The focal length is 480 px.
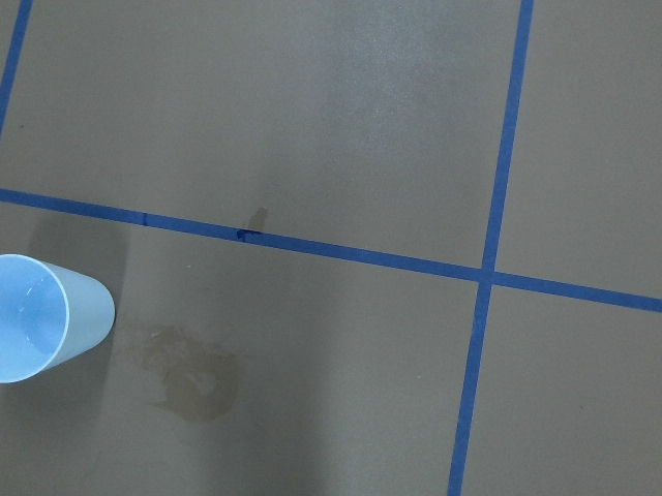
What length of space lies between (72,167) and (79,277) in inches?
3.92

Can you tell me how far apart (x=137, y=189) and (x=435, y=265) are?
239mm

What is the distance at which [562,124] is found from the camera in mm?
368

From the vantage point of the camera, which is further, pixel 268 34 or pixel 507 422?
pixel 268 34

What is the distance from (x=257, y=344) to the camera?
0.362 m

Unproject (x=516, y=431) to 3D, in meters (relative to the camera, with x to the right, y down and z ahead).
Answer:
(0.138, 0.138, 0.354)

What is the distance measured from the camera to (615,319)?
1.173ft

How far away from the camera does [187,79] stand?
0.378m

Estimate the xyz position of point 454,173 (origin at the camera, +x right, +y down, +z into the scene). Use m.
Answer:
(0.095, -0.056, 0.368)

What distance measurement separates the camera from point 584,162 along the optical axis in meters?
0.366

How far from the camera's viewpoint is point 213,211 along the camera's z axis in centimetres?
37.0

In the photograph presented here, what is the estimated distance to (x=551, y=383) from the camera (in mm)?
356

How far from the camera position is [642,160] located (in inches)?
14.37

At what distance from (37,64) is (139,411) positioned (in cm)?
28.7

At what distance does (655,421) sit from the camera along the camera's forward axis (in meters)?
0.352

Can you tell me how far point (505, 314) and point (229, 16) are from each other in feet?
1.044

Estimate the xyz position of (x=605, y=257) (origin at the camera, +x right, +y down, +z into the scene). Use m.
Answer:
(0.208, 0.009, 0.361)

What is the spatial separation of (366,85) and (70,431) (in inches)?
13.80

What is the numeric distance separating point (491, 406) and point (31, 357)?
1.094 ft
